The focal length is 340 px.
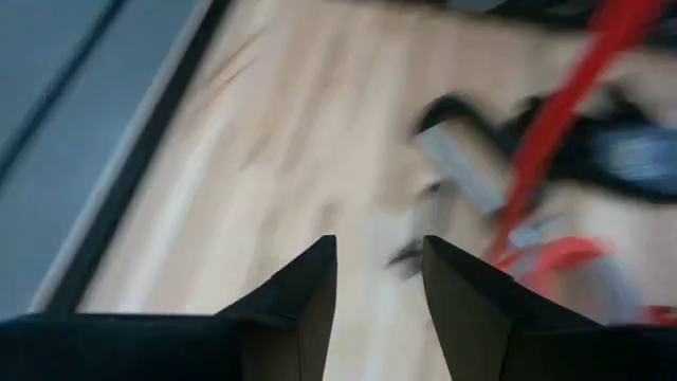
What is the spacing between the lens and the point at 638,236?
32.5cm

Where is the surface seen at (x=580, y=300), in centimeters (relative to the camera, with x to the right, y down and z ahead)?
(21.4, 9.5, 30.5)

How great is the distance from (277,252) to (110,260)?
0.521 feet

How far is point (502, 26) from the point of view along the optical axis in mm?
422

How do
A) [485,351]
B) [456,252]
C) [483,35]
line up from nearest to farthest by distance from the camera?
[485,351] → [456,252] → [483,35]

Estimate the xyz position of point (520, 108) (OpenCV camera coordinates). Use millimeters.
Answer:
(197, -94, 373)

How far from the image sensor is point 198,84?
0.395 metres

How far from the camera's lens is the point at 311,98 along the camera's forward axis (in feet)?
1.269

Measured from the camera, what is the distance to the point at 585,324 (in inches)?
2.16

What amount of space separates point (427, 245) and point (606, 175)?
1.086 ft

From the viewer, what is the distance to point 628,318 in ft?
0.860

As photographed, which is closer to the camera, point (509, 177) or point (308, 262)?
point (308, 262)

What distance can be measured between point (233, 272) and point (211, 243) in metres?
0.036

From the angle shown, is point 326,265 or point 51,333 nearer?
point 51,333

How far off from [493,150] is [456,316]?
31.5cm

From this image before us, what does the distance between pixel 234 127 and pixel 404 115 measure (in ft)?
0.614

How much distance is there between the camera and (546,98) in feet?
1.181

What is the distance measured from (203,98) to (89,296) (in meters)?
0.229

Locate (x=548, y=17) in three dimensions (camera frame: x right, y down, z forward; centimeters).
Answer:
(24.9, -21.3, 40.8)

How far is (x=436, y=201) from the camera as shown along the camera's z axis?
340mm

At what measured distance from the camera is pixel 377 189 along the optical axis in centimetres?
34.6

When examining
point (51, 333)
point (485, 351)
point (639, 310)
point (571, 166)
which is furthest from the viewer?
point (571, 166)

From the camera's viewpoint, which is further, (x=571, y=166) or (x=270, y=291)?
(x=571, y=166)
